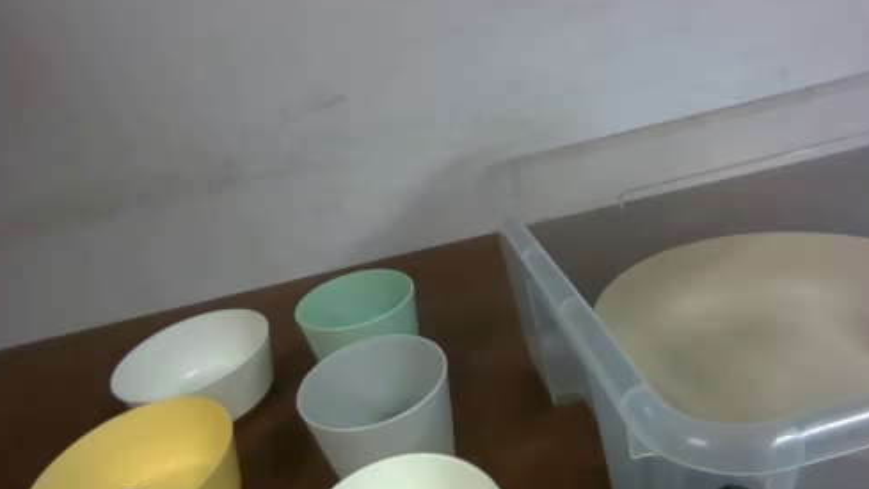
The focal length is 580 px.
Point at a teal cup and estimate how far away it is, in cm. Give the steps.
Position in the image: (358, 306)
Edge pixels: (301, 325), (412, 295)
Size in pixels = sqrt((412 - 301)^2 + (325 - 295)^2) = 115 px
Real size: about 7.5 cm
Distance = focal length * real size / size in pixels = 580 * 7.5 / 115 = 37.8 cm
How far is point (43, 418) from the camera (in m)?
0.487
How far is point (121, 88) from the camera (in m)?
0.529
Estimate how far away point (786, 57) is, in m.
0.574
